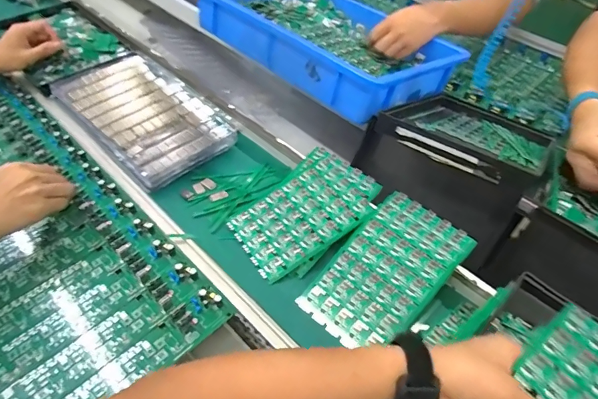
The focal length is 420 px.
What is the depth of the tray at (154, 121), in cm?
68.5
